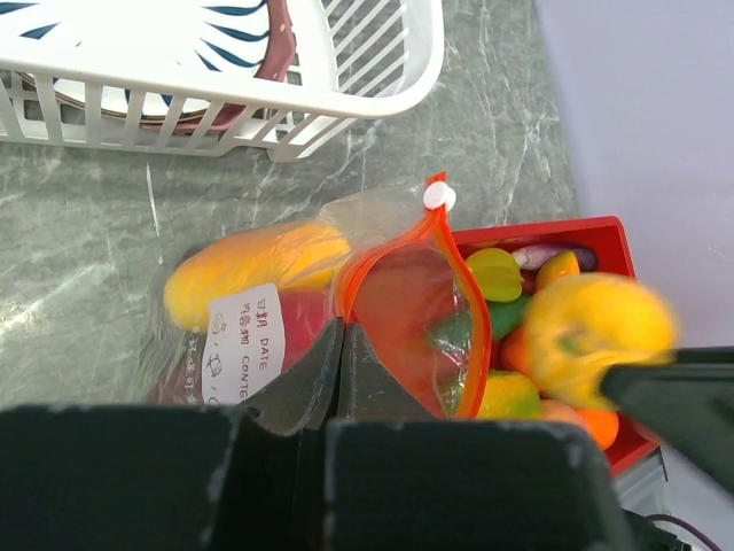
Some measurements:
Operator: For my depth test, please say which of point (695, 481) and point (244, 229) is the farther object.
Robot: point (695, 481)
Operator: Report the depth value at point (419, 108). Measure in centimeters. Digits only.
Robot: 54.0
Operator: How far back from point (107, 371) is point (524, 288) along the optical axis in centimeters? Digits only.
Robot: 21.8
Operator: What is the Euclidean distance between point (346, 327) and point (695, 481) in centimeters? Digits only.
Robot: 75.7
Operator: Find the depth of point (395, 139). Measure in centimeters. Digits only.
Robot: 51.2
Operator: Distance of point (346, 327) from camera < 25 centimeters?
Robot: yes
